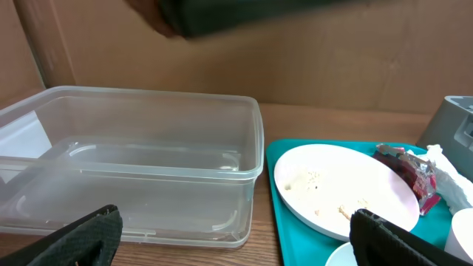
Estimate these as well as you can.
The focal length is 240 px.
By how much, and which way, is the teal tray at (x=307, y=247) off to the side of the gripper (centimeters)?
8 to the right
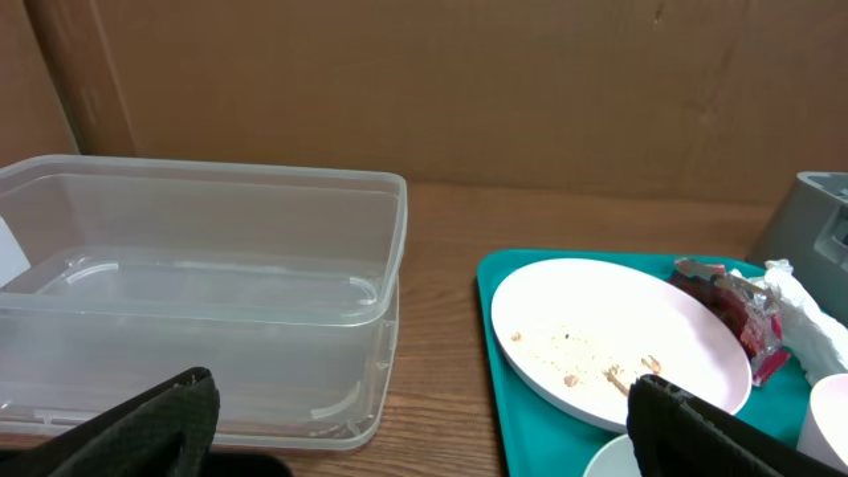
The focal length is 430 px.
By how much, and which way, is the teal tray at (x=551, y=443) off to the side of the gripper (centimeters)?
8 to the right
